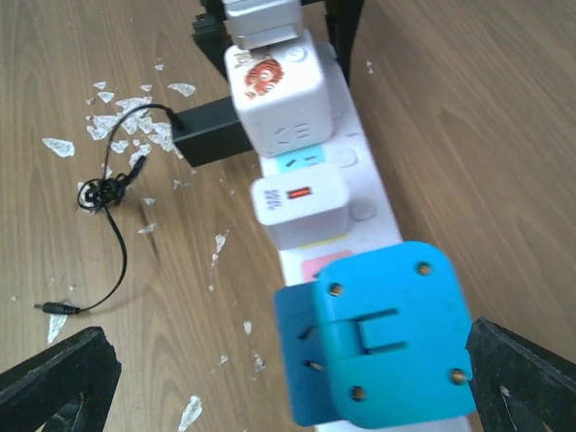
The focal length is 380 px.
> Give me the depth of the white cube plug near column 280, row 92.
About 22.6 cm from the camera.
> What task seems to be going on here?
handling plugs on a power strip
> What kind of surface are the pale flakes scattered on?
a brown wood-grain surface
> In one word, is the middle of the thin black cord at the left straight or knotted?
knotted
